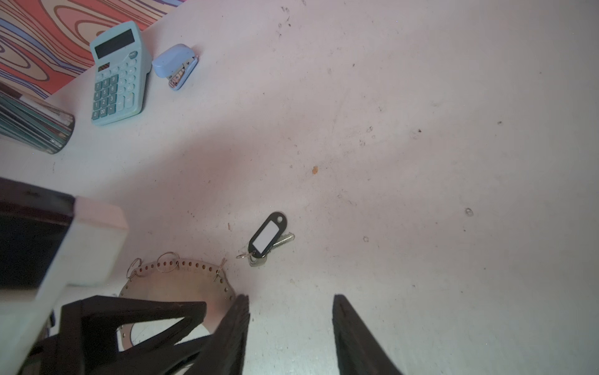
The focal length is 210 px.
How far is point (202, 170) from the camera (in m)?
0.271
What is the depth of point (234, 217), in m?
0.236
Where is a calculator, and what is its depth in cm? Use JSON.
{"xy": [118, 74], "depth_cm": 36.3}
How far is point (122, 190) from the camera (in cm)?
31.7
